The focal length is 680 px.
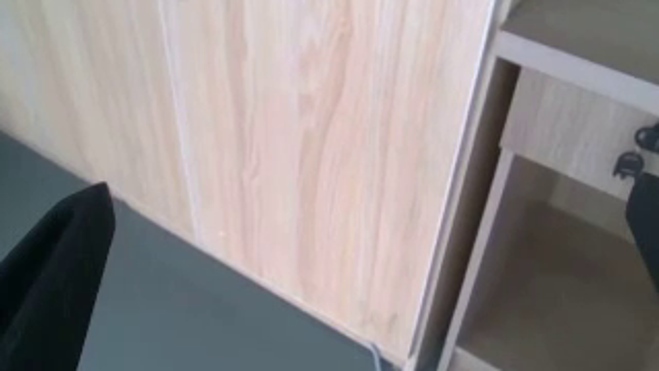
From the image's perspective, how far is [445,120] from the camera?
0.719 metres

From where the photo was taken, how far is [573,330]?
40.86 inches

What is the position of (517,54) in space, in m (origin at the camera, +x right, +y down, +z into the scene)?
(0.171, -0.118, 0.632)

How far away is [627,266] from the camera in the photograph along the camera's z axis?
43.95 inches

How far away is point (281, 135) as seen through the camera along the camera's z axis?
0.864m

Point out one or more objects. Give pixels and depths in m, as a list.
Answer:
- cabinet doors (326, 75): 0.766 m

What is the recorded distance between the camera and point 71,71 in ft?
3.421

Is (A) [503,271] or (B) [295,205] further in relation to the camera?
(A) [503,271]

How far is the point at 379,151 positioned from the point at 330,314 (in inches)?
14.22

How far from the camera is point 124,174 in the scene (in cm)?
114.1

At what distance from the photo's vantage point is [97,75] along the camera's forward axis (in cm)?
101.0

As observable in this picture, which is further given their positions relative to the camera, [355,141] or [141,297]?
[141,297]

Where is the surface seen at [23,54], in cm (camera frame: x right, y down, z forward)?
(-49.8, -21.1, 109.3)

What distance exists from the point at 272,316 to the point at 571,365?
1.591 feet

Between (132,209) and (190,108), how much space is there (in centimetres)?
44.0

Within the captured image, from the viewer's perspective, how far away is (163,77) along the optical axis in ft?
3.029

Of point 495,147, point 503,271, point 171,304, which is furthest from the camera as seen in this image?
point 171,304

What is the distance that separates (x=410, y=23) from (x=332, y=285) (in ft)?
1.505
